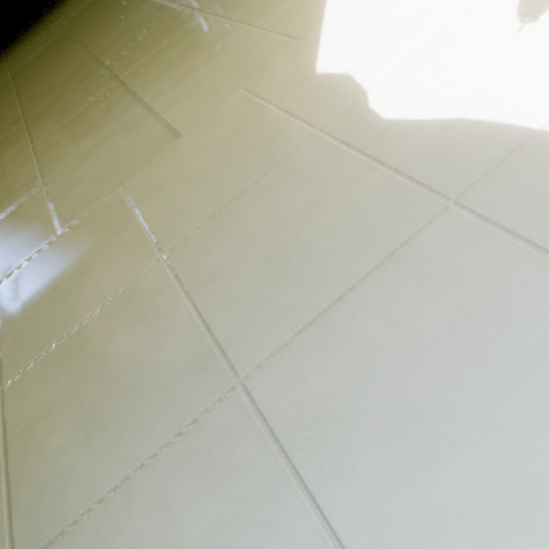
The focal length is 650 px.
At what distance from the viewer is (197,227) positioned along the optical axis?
1596 millimetres

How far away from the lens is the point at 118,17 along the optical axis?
372cm

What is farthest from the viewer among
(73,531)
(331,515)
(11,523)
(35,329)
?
(35,329)

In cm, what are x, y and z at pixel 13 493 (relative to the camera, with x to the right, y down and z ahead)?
(-51, 41, 130)

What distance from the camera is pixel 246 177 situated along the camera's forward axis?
64.5 inches

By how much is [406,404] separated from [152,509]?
44 centimetres

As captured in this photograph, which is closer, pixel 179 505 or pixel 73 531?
pixel 179 505

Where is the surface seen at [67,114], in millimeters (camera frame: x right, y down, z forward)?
(-960, -749, 2867)

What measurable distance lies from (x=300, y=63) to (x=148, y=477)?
129 centimetres

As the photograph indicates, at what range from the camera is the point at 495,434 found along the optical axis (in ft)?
2.89

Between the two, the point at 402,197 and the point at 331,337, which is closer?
the point at 331,337

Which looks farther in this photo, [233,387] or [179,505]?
[233,387]

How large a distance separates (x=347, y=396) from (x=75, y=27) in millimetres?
3986

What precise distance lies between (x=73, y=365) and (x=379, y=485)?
2.69 feet

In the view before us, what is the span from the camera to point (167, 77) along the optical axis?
2.48 m

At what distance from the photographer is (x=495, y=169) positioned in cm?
119

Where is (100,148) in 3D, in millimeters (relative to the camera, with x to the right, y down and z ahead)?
(-653, -477, 2334)

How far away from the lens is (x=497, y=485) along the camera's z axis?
841 mm

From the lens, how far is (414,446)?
3.04ft

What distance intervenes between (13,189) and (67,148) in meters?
0.28

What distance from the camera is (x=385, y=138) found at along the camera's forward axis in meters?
1.43

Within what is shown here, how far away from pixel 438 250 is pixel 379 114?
50 centimetres

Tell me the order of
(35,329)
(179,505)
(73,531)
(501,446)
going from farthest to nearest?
(35,329), (73,531), (179,505), (501,446)
